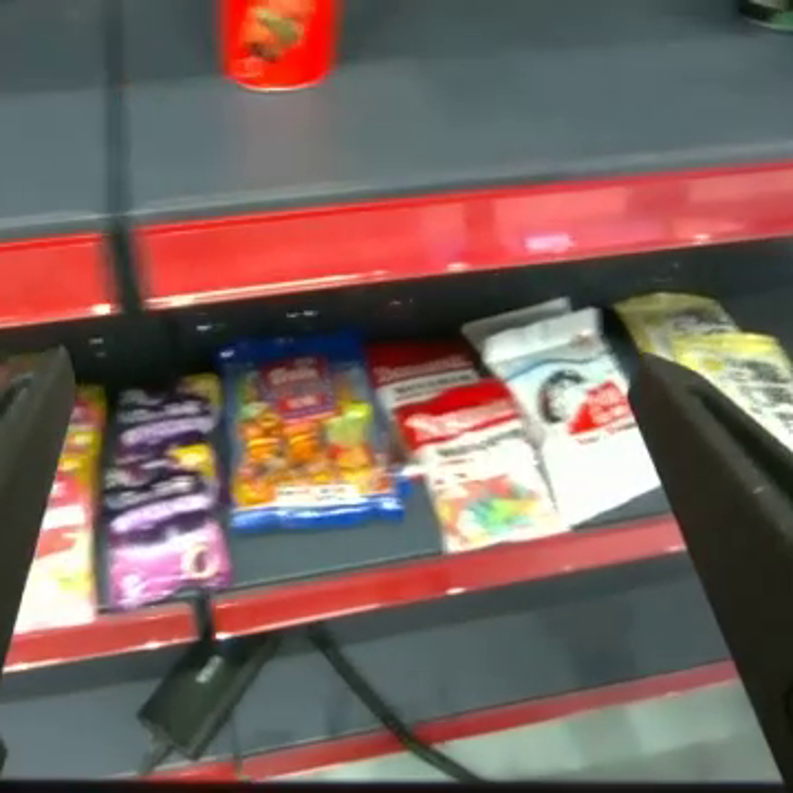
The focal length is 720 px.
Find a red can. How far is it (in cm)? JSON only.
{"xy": [287, 67], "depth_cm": 42.2}
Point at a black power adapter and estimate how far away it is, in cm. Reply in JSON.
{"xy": [183, 714], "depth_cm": 94.5}
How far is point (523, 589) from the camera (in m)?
1.10
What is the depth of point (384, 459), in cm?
73.1
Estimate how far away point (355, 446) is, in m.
0.73
